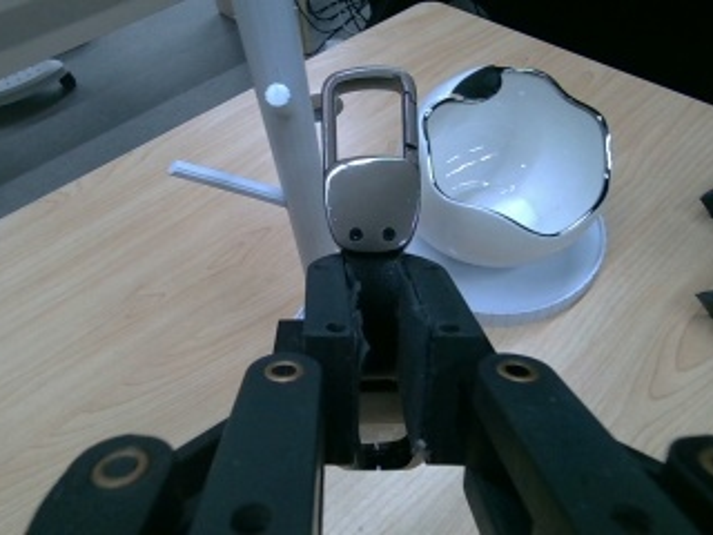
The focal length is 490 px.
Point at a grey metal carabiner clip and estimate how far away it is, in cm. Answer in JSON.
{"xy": [373, 183], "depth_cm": 10.8}
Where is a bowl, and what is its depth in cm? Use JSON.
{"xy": [515, 148], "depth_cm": 35.3}
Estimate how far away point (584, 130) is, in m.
0.312
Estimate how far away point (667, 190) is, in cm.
37.8
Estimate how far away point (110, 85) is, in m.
1.723
